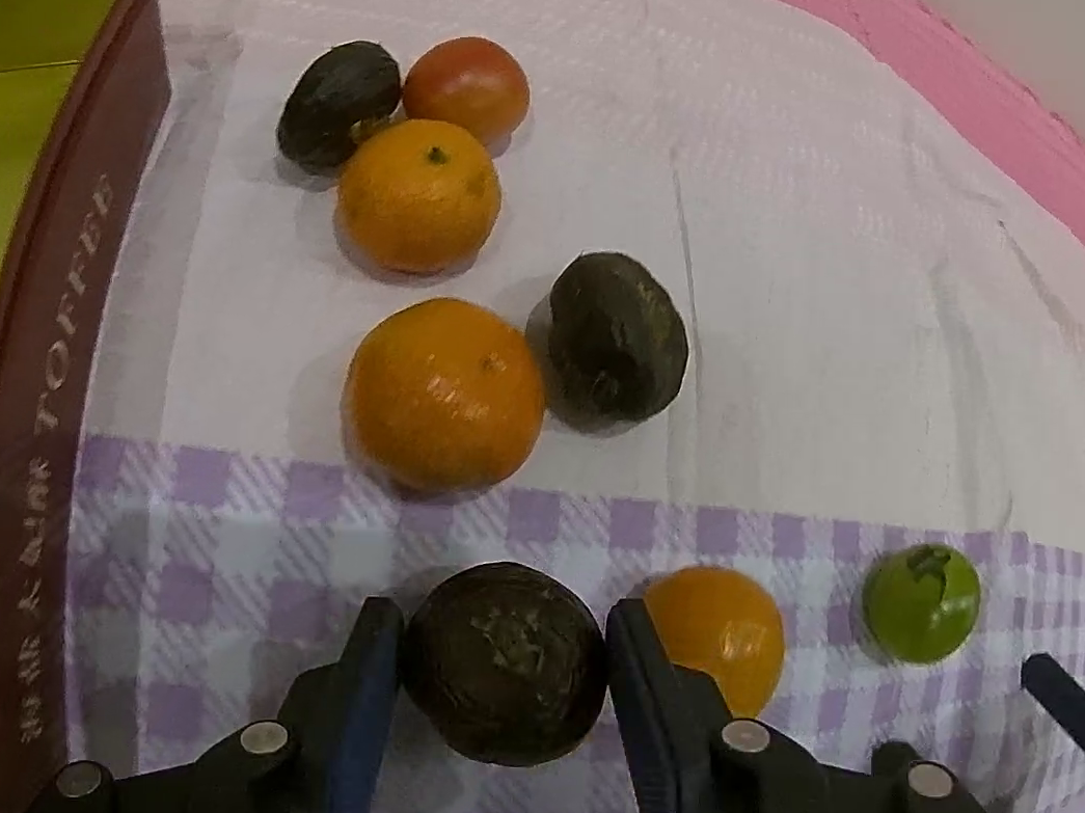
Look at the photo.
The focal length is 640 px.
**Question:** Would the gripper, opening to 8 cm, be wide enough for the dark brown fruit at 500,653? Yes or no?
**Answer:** Yes

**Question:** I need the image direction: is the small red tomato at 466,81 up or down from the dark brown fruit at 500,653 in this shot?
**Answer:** Up

